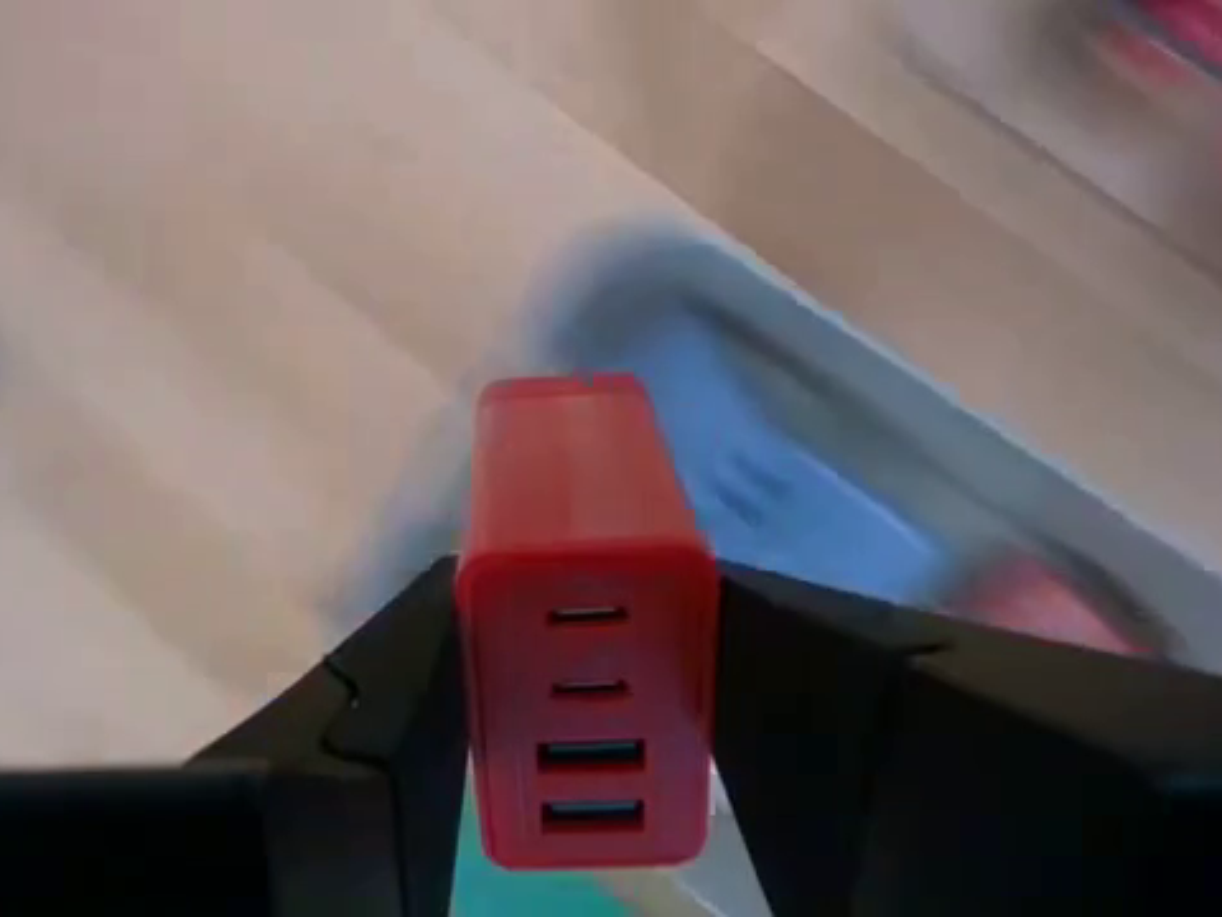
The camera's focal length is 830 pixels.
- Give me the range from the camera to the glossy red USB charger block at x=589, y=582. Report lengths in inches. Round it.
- Roughly 3 inches from the viewpoint.
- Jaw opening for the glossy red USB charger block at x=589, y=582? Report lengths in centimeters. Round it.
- Somewhere near 3 centimeters.
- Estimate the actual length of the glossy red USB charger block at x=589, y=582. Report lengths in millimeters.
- 70 millimeters, roughly.
